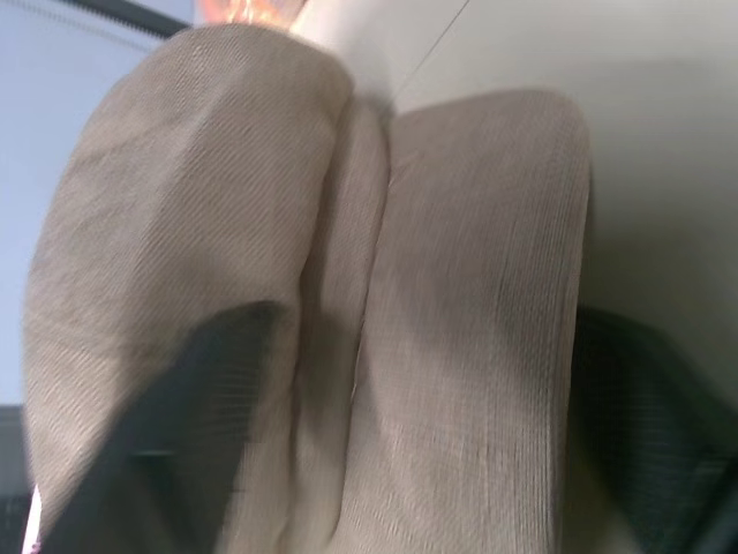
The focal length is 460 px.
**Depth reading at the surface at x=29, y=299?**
The depth is 104 millimeters.

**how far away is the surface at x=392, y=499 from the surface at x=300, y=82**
107 millimeters

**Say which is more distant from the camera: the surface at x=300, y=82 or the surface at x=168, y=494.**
The surface at x=300, y=82 is farther.

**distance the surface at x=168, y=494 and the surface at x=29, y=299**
Somewhere around 70 millimeters.

